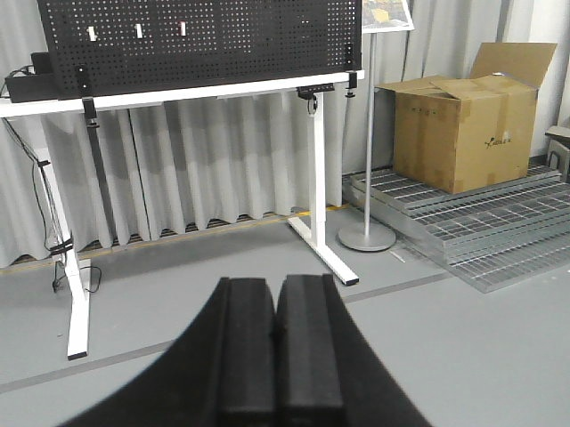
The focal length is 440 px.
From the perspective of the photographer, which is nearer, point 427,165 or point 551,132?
point 427,165

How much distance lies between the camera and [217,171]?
223.1 centimetres

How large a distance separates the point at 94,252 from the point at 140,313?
60.7 cm

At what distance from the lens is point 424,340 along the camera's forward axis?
1477 millimetres

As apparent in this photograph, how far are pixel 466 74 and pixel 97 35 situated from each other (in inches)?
81.48

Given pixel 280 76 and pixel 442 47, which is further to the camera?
pixel 442 47

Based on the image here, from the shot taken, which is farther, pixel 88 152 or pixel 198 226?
pixel 198 226

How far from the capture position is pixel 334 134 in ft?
7.759

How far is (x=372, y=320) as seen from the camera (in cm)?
158.2

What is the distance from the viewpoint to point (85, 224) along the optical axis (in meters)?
2.128

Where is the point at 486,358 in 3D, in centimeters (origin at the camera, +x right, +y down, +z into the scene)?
(66.0, 51.7, 138.3)

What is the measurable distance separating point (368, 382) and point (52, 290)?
6.759ft

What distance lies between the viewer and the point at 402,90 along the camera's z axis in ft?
7.532

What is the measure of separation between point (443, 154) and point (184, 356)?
7.124ft

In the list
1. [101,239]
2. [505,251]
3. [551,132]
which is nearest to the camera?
[505,251]

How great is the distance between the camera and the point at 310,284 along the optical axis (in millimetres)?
113

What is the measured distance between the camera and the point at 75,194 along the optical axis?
205.7cm

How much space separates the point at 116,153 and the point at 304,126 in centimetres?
94.8

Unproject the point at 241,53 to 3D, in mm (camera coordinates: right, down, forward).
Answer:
(-109, -450, 1402)

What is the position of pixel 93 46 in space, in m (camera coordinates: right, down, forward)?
(-0.520, -0.420, 1.253)

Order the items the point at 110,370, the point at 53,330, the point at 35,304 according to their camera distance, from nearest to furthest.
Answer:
the point at 110,370, the point at 53,330, the point at 35,304

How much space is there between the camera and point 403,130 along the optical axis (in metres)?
2.320

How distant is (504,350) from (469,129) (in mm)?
997
